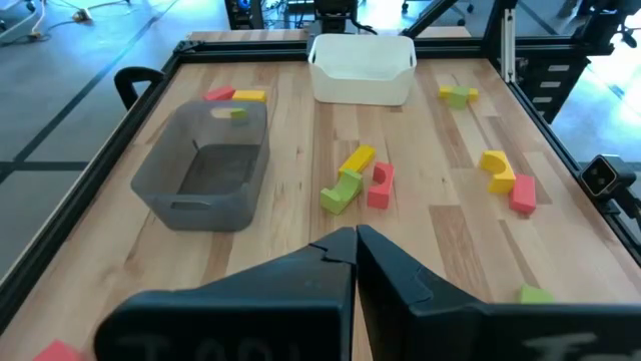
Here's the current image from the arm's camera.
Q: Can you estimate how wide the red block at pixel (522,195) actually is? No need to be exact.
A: Approx. 3 cm.
